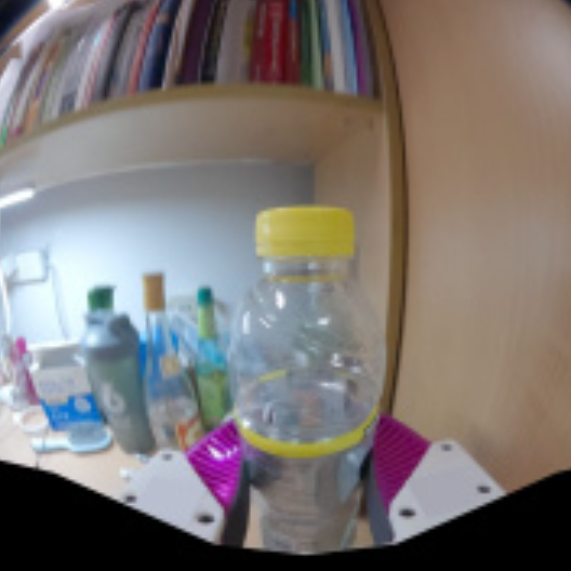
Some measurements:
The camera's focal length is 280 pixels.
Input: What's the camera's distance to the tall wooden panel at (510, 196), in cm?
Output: Approximately 14.4 cm
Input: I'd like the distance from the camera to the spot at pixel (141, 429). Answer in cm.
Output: Approximately 35.0 cm
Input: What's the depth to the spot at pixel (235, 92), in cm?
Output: Approximately 23.2 cm
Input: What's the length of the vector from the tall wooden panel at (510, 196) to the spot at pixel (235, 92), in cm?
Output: Approximately 26.1 cm
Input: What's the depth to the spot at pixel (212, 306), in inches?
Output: Approximately 15.5 in
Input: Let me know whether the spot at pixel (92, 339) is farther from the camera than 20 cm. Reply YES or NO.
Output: YES
